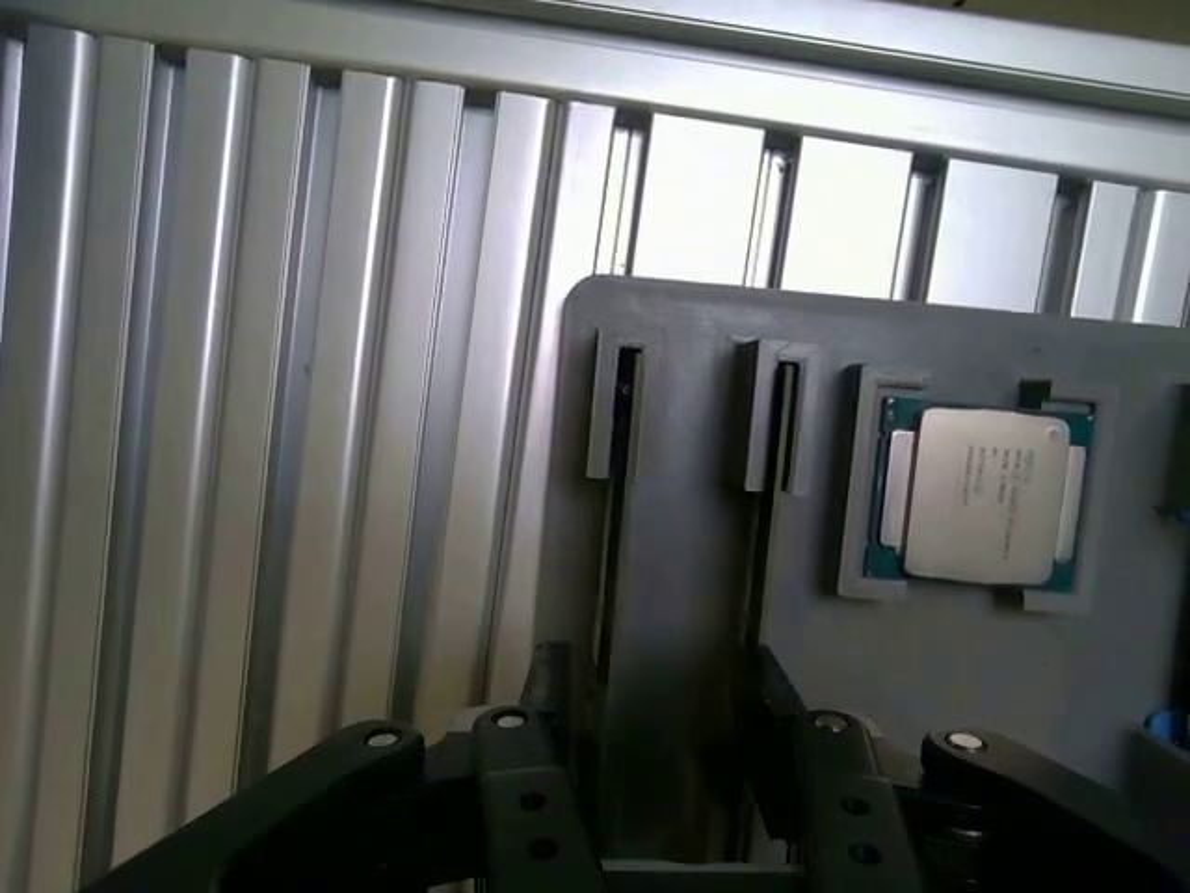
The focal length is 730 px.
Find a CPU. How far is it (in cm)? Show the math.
Position in the image: (984, 490)
Edge pixels: (872, 484), (1081, 500)
Size in the image = sqrt((1081 - 872)^2 + (500 - 484)^2) = 210 px
Real size ≈ 5.2 cm
Distance from the camera = focal length * real size / size in the image = 730 * 5.2 / 210 = 18.1 cm
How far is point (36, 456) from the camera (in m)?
0.192
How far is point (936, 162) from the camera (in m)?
0.194
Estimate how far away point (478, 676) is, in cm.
19.8
